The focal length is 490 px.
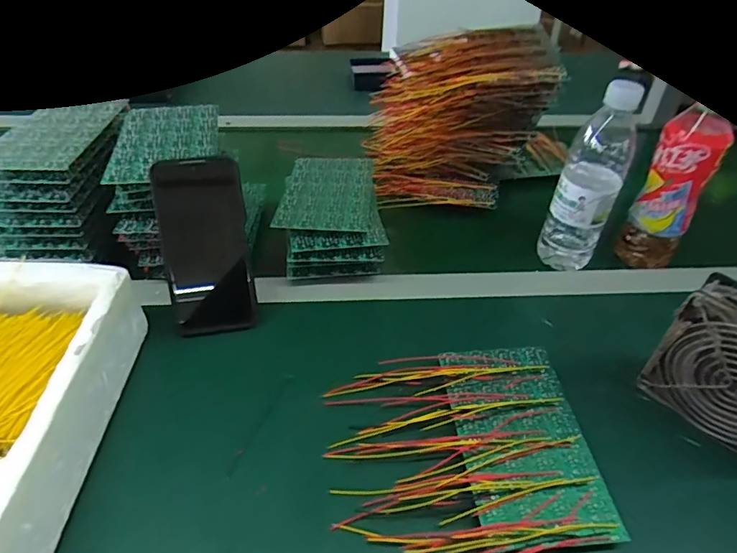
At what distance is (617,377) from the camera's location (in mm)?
477

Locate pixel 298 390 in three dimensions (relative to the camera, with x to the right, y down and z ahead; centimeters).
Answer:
(-6.5, 10.6, 46.0)

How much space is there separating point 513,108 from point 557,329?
0.989ft

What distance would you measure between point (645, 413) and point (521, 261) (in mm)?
411

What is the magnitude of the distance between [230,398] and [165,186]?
205 millimetres

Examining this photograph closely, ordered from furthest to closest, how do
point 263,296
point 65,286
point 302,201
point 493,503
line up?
1. point 302,201
2. point 263,296
3. point 65,286
4. point 493,503

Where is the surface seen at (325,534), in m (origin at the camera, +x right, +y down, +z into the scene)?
(-0.031, 0.189, 0.361)

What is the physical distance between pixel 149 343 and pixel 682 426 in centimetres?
49.5

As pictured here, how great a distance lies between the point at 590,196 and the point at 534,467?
29.7cm

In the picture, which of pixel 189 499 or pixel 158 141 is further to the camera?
pixel 158 141

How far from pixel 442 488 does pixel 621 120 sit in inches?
15.74

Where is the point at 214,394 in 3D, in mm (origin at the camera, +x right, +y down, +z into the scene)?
(-139, 107, 446)

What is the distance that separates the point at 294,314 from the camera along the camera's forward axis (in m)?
0.517

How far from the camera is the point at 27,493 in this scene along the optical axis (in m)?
0.313

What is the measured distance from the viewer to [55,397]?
0.351 meters

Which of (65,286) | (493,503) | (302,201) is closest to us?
(493,503)

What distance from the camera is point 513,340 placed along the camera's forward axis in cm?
52.7

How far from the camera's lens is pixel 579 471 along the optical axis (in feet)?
1.259

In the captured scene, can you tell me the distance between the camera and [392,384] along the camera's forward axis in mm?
448

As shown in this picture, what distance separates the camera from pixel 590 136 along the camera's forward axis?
1.733ft

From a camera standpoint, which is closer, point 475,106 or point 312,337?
point 312,337

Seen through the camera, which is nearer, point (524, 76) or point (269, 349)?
point (269, 349)

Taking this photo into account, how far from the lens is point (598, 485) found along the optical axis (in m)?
0.374
